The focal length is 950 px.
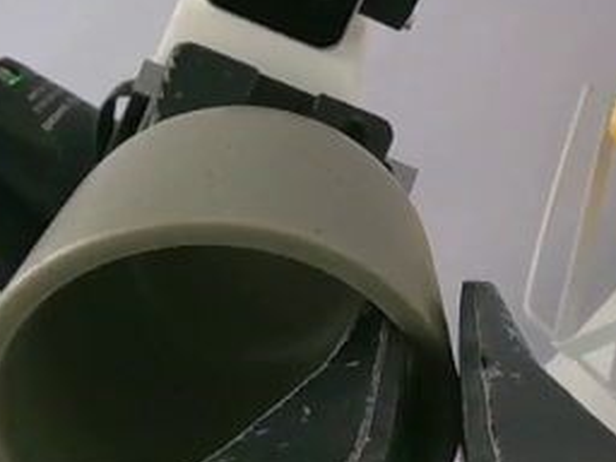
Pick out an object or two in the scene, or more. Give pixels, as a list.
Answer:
- olive cup [210,244]

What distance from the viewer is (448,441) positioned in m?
0.126

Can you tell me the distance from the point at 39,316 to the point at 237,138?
3.8 centimetres

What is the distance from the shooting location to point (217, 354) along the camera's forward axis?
17.7 cm

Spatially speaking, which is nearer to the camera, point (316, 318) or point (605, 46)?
point (316, 318)

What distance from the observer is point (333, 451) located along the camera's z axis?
8.6cm

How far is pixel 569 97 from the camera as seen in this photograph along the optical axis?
774mm

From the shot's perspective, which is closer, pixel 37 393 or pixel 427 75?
pixel 37 393

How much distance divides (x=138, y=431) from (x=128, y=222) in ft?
0.189

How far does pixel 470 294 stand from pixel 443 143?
2.138ft

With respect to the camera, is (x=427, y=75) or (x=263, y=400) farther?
(x=427, y=75)

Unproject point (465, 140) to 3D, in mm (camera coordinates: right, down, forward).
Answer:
(132, -76, 778)

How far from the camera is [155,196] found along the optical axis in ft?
0.406

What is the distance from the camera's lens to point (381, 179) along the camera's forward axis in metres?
0.147

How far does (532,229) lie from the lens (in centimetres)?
80.1

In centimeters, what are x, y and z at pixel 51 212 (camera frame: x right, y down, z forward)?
(-8.0, -0.6, 31.5)

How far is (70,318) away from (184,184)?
1.59 inches

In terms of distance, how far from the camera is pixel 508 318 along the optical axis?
0.410ft
